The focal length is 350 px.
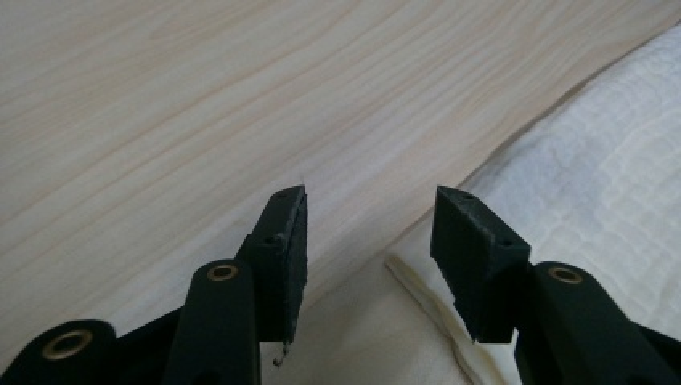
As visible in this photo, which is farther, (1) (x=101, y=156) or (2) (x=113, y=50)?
(2) (x=113, y=50)

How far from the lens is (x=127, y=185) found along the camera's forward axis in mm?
141

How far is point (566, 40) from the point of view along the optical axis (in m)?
0.184

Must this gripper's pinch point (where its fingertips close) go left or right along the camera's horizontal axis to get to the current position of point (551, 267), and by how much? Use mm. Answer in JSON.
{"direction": "right", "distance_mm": 33}

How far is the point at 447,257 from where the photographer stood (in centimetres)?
9.2

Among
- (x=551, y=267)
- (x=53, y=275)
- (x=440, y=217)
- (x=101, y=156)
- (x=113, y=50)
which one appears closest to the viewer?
(x=551, y=267)

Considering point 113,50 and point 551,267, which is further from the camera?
point 113,50

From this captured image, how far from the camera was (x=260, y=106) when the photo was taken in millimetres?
159

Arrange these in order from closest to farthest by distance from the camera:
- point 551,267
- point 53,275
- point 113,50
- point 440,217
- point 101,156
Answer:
point 551,267
point 440,217
point 53,275
point 101,156
point 113,50

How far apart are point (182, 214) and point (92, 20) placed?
0.127m

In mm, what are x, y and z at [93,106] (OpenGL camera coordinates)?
(-112, 39, -157)

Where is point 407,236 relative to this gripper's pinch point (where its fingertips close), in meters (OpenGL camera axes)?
(0.016, -0.010, -0.022)

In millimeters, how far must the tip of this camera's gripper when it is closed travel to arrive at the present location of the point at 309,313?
42

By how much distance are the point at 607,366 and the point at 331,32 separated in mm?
176

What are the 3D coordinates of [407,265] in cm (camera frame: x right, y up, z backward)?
(2.5, -2.7, -13.0)

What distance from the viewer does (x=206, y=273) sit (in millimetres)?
68

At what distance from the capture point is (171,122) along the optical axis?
0.506 ft

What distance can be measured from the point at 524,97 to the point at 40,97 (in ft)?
0.741

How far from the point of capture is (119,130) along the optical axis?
15.2 centimetres

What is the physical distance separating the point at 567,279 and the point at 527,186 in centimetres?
8.7

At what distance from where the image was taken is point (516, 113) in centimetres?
16.3

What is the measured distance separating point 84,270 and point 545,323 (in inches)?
5.71

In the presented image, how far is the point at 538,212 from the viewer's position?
0.463ft

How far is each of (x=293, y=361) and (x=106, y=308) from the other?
0.223 feet

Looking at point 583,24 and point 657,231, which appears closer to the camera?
point 657,231

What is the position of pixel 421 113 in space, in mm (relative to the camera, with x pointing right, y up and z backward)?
(37, 37, -161)

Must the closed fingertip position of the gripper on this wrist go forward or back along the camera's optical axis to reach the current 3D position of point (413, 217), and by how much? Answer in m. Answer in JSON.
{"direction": "forward", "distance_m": 0.025}
